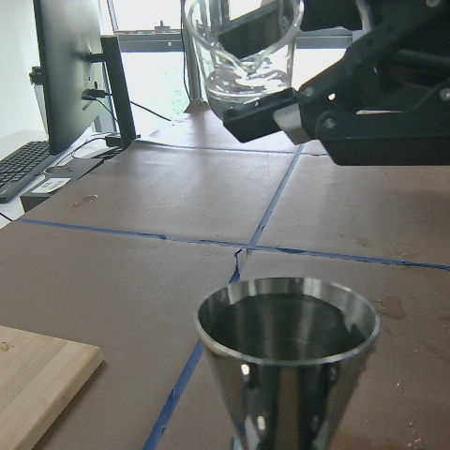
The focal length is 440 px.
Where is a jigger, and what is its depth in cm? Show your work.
Position in the image: (281, 363)
Endpoints: (211, 363), (364, 363)
Size in pixels = 364 - 211 = 153 px
True size ≈ 5.3 cm
Distance = focal length * true size / size in pixels = 440 * 5.3 / 153 = 15.2 cm
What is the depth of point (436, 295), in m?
0.50
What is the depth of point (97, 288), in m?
0.54
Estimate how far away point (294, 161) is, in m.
0.91
